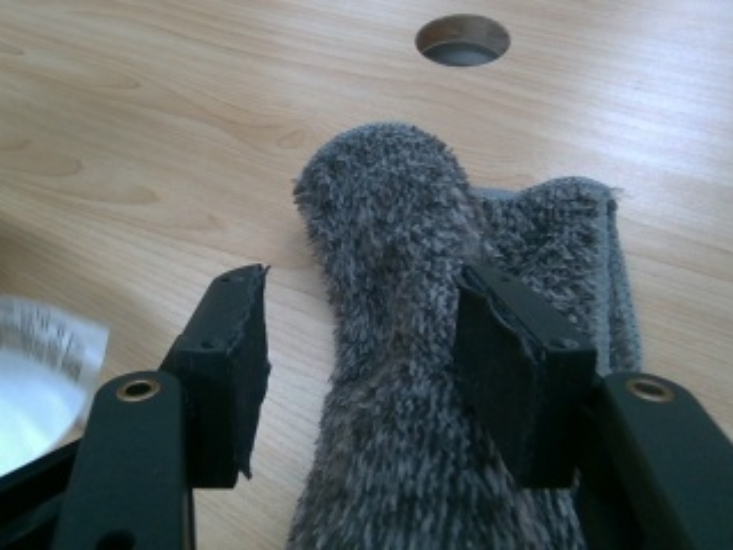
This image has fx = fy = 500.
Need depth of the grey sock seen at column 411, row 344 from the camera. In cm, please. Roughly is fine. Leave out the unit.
10
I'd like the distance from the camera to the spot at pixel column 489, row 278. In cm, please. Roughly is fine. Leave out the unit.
9
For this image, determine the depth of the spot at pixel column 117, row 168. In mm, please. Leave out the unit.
230
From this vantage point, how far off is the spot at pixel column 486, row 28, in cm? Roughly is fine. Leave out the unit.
28
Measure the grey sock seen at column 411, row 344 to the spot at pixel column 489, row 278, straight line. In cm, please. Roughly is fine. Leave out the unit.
2
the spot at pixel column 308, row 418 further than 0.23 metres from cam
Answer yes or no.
No.
